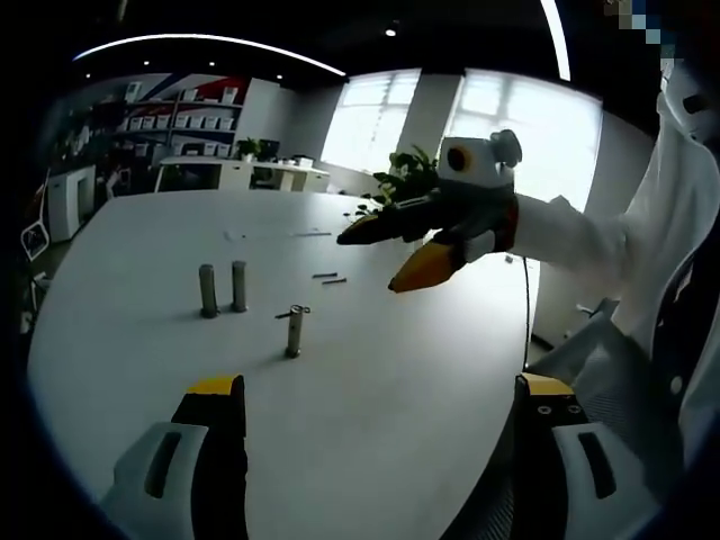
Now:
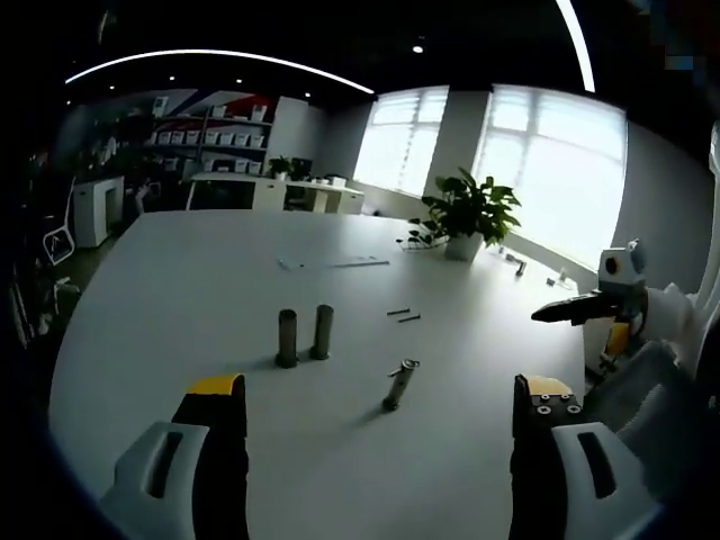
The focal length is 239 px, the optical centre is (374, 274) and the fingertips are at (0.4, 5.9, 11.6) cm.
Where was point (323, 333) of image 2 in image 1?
[239, 287]
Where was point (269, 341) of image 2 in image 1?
[196, 297]
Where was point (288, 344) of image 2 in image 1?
[209, 297]
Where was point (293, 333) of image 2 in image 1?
[211, 286]
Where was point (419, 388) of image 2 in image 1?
[321, 336]
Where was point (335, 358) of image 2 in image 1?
[250, 310]
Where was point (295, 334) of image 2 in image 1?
[213, 287]
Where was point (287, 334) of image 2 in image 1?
[207, 287]
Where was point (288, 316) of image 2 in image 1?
[206, 271]
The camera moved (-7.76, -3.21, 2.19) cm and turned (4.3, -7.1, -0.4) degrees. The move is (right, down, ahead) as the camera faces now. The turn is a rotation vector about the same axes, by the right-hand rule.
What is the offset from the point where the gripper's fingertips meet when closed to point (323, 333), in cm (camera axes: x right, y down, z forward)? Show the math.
Same point in image 1: (239, 287)
Lens distortion: too large to triangulate
Estimated depth ≈ 25.7 cm
Right of the camera ≈ -5.8 cm
Down from the camera ≈ 6.6 cm
Offset = (right, down, depth) − fingertips = (-5.8, 6.6, 25.7) − (0.4, 5.9, 11.6) = (-6.2, 0.7, 14.1) cm
Would the fingertips close on that exact spot? no
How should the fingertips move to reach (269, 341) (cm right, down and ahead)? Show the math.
Same point in image 1: (196, 297)
Lens distortion: too large to triangulate
Estimated depth ≈ 27.0 cm
Right of the camera ≈ -13.2 cm
Down from the camera ≈ 8.4 cm
Offset = (right, down, depth) − fingertips = (-13.2, 8.4, 27.0) − (0.4, 5.9, 11.6) = (-13.6, 2.5, 15.4) cm
Would the fingertips close on that exact spot? no
